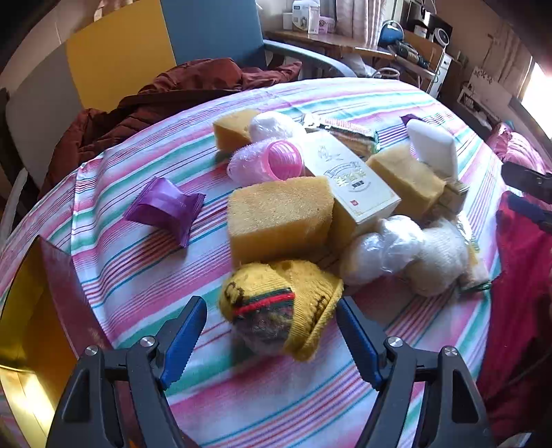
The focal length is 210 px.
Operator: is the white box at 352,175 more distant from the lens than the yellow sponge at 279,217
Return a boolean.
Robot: true
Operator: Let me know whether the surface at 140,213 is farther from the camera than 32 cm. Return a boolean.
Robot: false
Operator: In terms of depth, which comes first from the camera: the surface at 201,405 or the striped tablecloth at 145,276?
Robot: surface at 201,405
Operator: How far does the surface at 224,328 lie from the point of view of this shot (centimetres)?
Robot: 13.9
